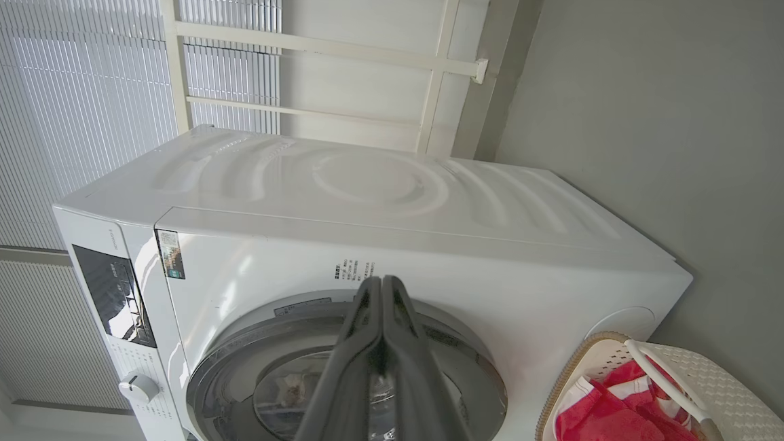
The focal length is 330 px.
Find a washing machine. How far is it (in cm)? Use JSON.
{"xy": [231, 234], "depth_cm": 38.4}
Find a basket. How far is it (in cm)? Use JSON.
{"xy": [726, 399], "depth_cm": 31.4}
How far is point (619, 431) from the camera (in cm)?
40.2
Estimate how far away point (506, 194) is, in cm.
58.7
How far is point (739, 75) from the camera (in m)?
0.396
